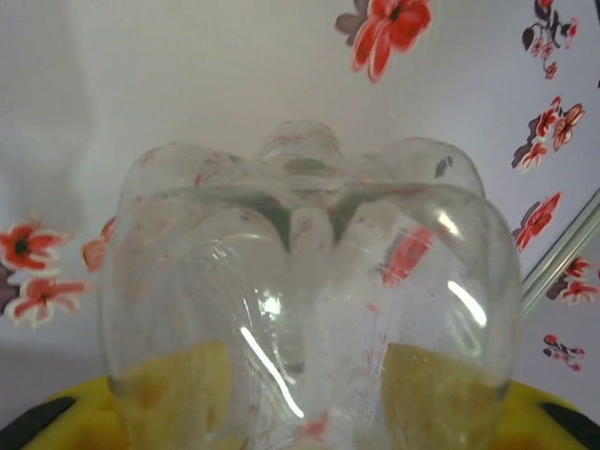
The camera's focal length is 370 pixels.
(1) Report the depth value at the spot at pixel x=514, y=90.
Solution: 44.9 centimeters.
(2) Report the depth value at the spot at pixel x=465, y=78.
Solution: 40.1 centimeters.
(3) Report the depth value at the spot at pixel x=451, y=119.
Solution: 41.9 centimeters.
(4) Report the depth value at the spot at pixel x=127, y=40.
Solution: 24.3 centimeters.
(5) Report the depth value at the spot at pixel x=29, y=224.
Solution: 26.5 centimeters.
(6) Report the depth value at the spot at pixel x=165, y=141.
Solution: 28.4 centimeters.
